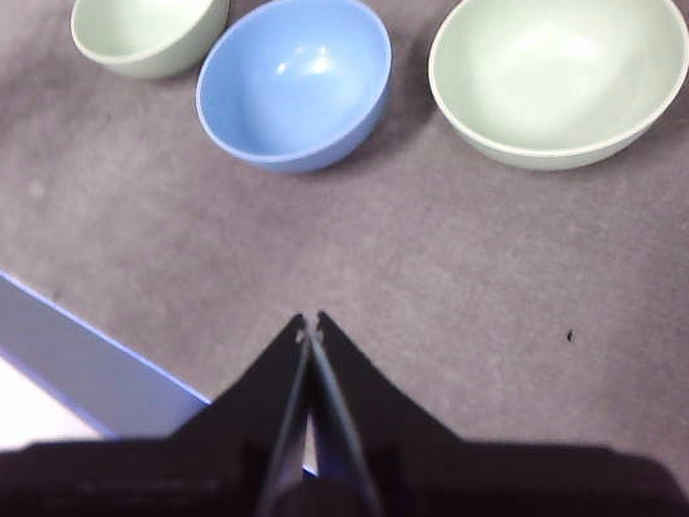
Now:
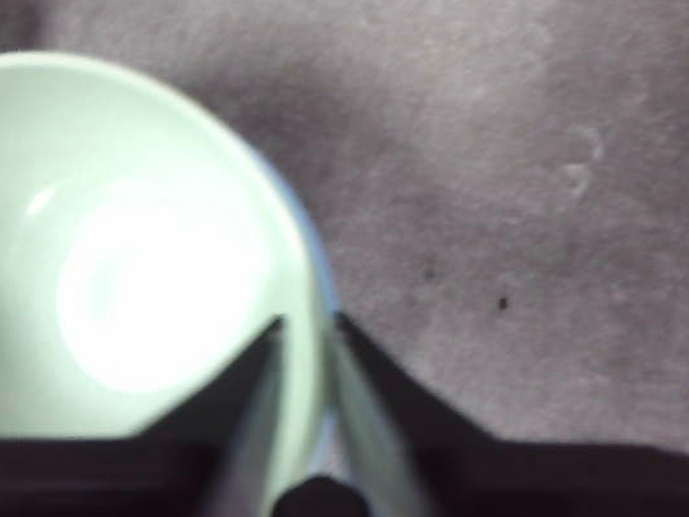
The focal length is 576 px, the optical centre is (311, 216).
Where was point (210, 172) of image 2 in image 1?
[350, 33]
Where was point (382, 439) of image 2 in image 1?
on the gripper
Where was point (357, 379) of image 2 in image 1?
on the gripper
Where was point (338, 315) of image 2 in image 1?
on the gripper
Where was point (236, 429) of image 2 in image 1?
on the gripper
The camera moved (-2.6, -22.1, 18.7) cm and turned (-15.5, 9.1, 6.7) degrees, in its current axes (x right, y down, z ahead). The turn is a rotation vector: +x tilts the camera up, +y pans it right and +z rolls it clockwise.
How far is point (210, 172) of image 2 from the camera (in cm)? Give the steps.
Same point in image 1: (350, 33)
Lens distortion: small
Without the rotation = (350, 33) rotated by (15.5, -9.1, -6.7) degrees = (222, -160)
Parallax in y = -160 - 172 = -332 px
Pixels from centre = -160 - 216 = -376 px
Depth = (focal length × move down - pixels from centre × move ahead) / parallax = (576 × (-22.1) - (-376) × 18.7) / (-332) = (-12729.6 - (-7031.2)) / (-332) = -5698.4 / (-332) = 17.2 cm
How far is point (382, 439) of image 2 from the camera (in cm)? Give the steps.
Same point in image 1: it moves with the camera, so can't triangulate
Depth ≈ 8.6 cm
